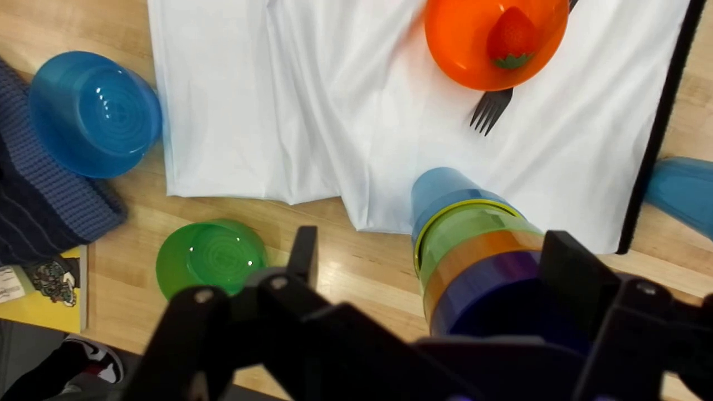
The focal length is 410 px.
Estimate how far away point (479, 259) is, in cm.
19.8
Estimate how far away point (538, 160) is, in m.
0.417
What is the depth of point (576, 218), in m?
0.433
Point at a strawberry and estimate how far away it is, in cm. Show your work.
Position in the image: (512, 35)
Edges: (494, 24), (529, 59)
Apparent size = √((529 − 494)² + (59 − 24)²) = 49 px
Actual size ≈ 4.3 cm
Distance from the camera = focal length × actual size / apparent size = 410 × 4.3 / 49 = 36.0 cm
